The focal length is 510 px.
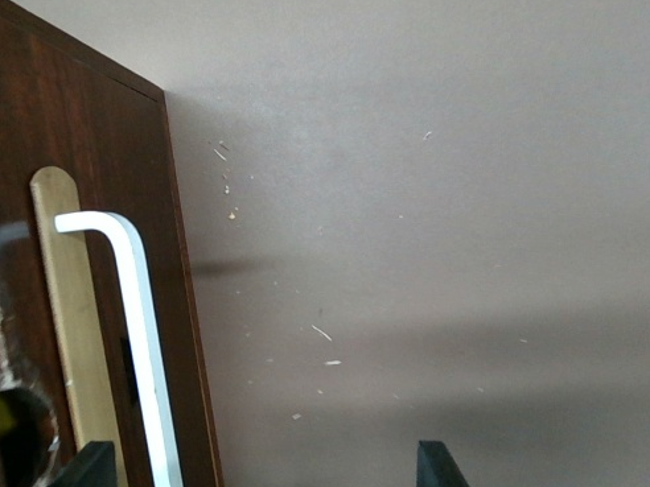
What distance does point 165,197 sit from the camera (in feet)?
1.116

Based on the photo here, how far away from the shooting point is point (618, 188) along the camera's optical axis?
1.092 ft

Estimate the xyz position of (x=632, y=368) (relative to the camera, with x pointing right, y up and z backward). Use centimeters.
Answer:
(19.9, -8.2, -33.7)

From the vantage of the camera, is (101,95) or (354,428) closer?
(101,95)

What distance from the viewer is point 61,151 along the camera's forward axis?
0.220m

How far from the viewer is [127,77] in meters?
0.310

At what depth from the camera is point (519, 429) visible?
0.347 m

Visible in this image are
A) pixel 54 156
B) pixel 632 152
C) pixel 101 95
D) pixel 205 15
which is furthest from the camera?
pixel 205 15

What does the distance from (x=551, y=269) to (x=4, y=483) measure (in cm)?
31.7

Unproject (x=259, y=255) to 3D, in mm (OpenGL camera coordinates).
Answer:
(-46, -9, -360)

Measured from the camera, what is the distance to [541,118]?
0.336m

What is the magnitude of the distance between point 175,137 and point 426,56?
0.180 metres

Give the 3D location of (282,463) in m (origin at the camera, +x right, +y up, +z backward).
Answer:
(-0.032, -0.161, -0.366)

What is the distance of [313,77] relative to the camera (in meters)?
0.350

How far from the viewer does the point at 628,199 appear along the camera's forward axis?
0.332m

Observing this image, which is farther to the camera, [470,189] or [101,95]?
[470,189]

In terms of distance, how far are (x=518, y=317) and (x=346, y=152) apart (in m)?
0.159

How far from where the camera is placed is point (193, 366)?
346mm

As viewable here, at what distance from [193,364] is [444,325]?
174mm

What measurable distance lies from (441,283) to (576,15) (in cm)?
18.7

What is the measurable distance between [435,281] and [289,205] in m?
0.112

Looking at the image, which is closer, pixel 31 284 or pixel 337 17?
pixel 31 284

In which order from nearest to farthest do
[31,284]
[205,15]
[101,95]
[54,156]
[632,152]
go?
[31,284] → [54,156] → [101,95] → [632,152] → [205,15]
